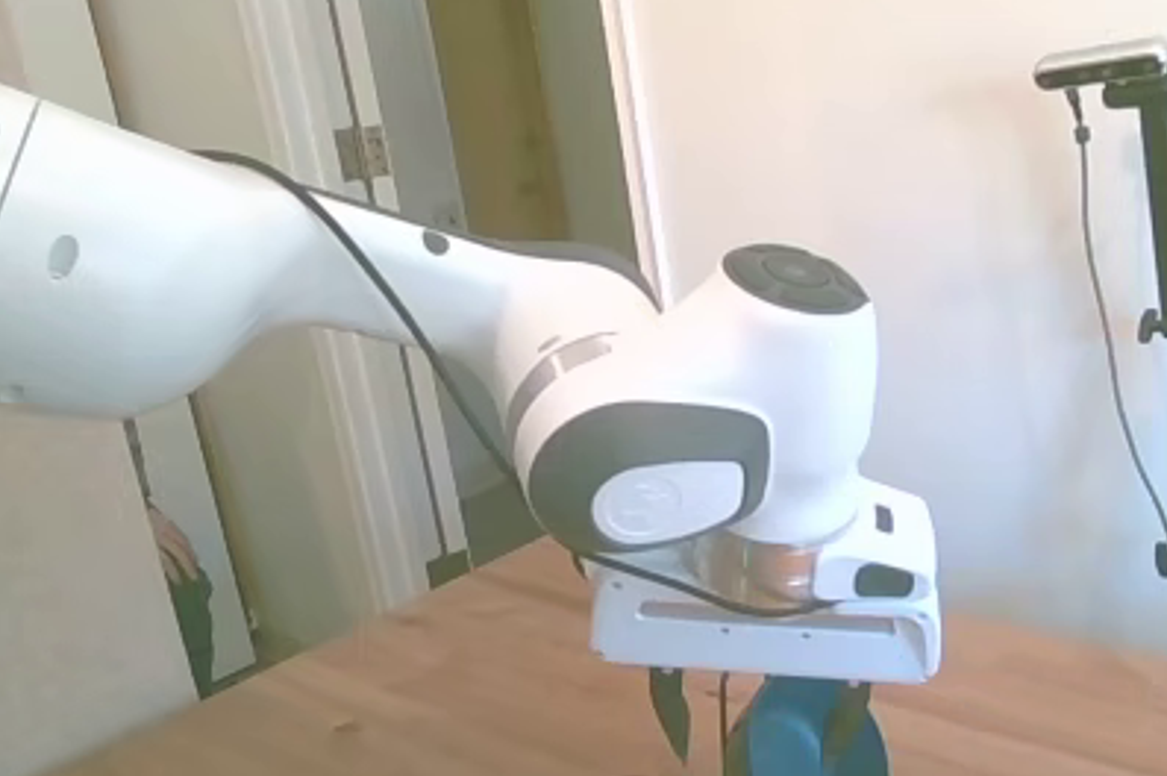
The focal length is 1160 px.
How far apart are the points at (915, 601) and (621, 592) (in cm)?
15.8
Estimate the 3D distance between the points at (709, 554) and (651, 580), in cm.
4.7
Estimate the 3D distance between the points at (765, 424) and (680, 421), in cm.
4.4
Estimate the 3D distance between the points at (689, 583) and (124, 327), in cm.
32.0
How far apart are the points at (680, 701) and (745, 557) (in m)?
0.152
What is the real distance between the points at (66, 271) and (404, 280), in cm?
18.1
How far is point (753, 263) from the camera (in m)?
0.523
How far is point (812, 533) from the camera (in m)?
0.568
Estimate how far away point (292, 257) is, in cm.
48.2
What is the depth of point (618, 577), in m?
0.622
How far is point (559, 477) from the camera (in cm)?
49.6
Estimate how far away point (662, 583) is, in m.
0.622
